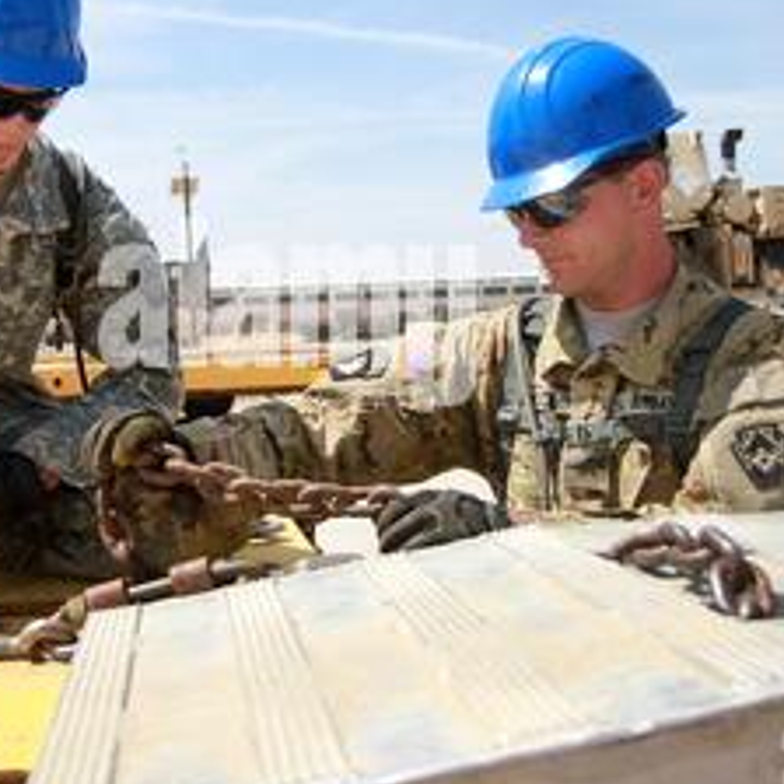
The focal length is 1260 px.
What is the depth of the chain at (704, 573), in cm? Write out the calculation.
Edges: (622, 537), (775, 611)
Physical size ≈ 16.8 cm
Size in pixels = √((775 - 622)² + (611 - 537)²) = 170 px
Distance = focal length × physical size / size in pixels = 1260 × 16.8 / 170 = 124.5 cm
